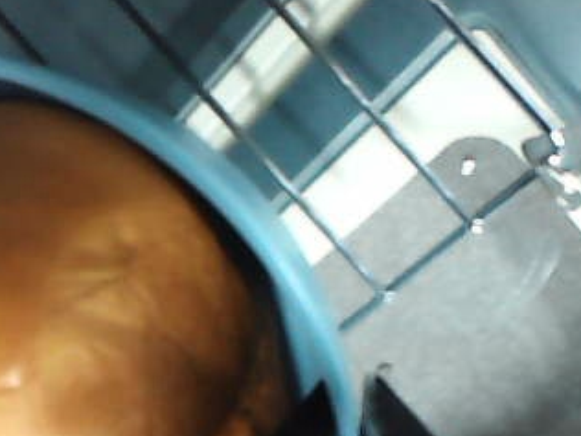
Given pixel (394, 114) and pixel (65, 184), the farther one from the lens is pixel (394, 114).
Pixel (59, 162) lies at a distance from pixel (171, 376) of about 0.04 m.
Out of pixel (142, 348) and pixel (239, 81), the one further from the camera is pixel (239, 81).
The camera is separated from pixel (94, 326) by 0.11 m.
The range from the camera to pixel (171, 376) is 0.12 m.
